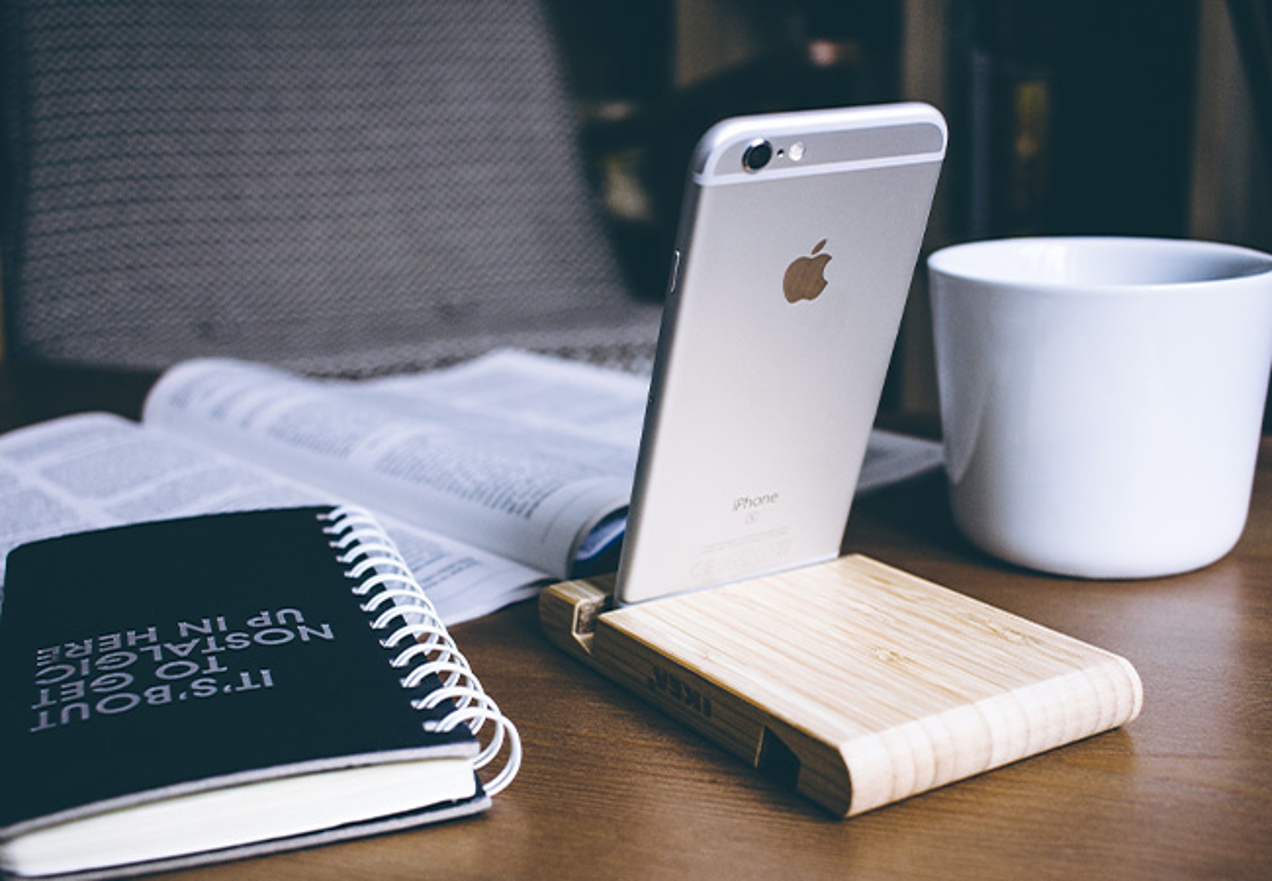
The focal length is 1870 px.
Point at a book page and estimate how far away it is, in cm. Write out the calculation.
Position in the image: (419, 449)
Opposite edges: (153, 394), (627, 496)
Apparent size = √((627 − 153)² + (496 − 394)²) = 485 px
Actual size ≈ 16.2 cm
Depth = focal length × actual size ÷ apparent size = 1870 × 16.2 ÷ 485 = 62.5 cm
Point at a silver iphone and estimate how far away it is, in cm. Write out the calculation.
Position in the image: (775, 339)
Opposite edges: (693, 586), (854, 108)
Apparent size = √((854 − 693)² + (586 − 108)²) = 504 px
Actual size ≈ 12.2 cm
Depth = focal length × actual size ÷ apparent size = 1870 × 12.2 ÷ 504 = 45.3 cm
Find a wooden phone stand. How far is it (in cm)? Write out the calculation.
Position in the image: (850, 674)
Opposite edges: (550, 639), (1137, 709)
Apparent size = √((1137 − 550)² + (709 − 639)²) = 591 px
Actual size ≈ 13.5 cm
Depth = focal length × actual size ÷ apparent size = 1870 × 13.5 ÷ 591 = 42.7 cm
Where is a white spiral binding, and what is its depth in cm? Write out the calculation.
Position in the image: (419, 635)
Opposite edges: (335, 508), (511, 780)
Apparent size = √((511 − 335)² + (780 − 508)²) = 324 px
Actual size ≈ 8.0 cm
Depth = focal length × actual size ÷ apparent size = 1870 × 8.0 ÷ 324 = 46.2 cm
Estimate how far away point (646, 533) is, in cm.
45.6
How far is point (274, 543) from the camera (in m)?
0.49
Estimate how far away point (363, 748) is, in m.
0.38
